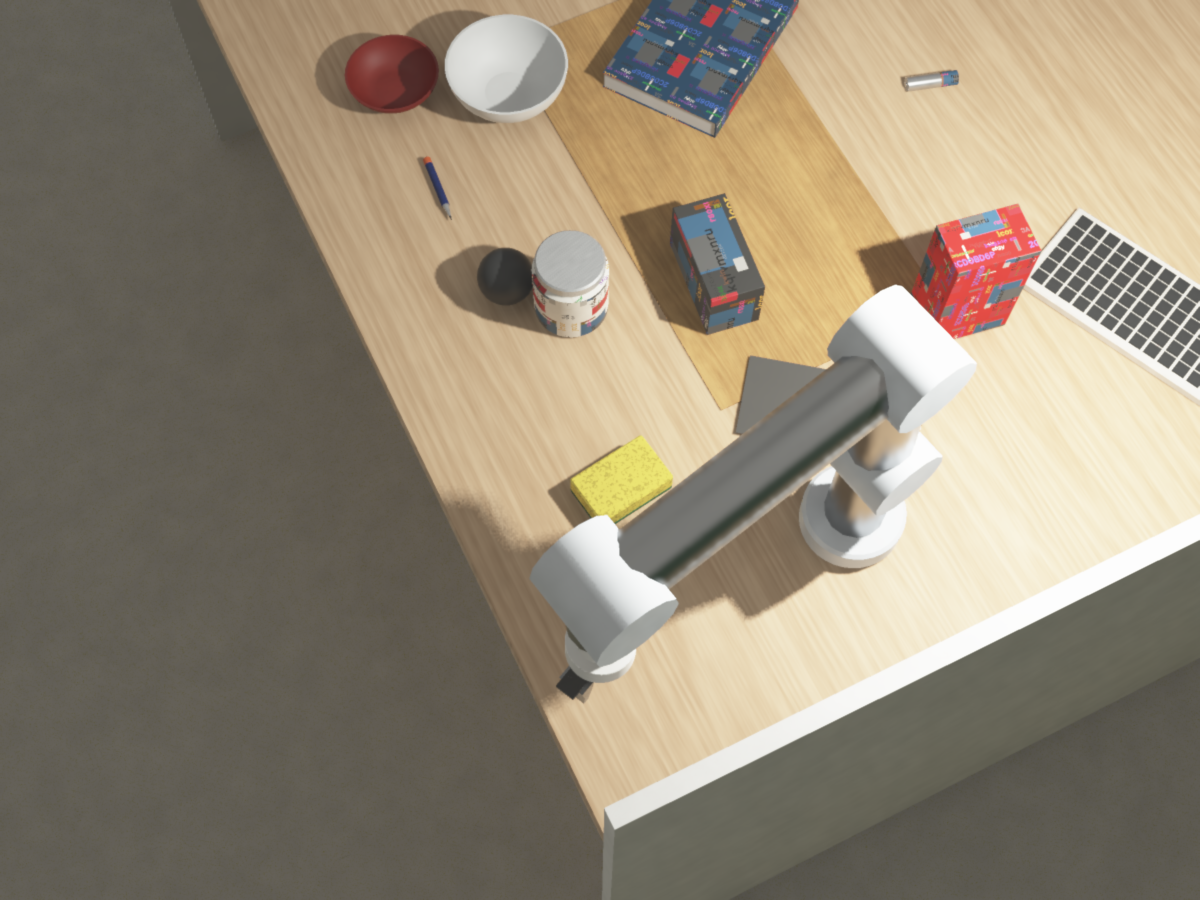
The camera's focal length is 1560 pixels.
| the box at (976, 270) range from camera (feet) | 5.4 |
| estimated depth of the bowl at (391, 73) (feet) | 6.4 |
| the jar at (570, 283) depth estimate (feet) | 5.6 |
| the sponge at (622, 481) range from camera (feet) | 5.6 |
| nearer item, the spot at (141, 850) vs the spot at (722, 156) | spot at (722, 156) |
